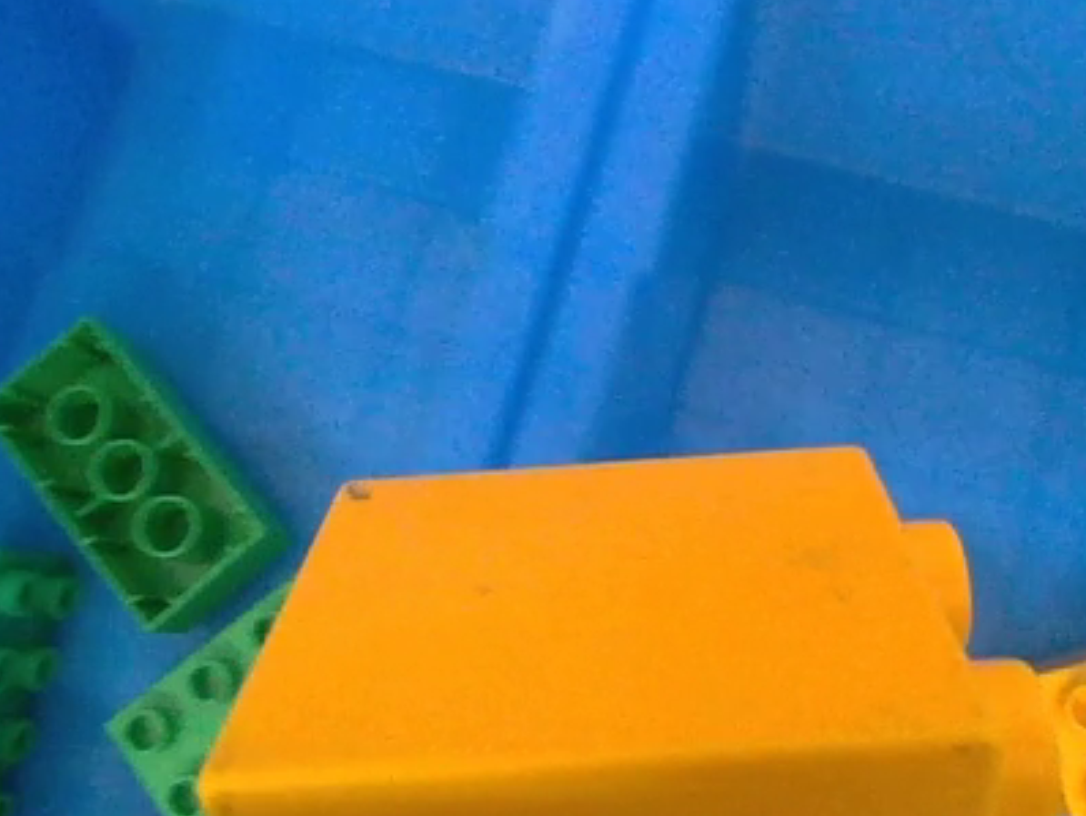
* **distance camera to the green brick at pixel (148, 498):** 23 cm
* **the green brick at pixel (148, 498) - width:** 3 cm
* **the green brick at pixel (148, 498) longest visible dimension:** 7 cm
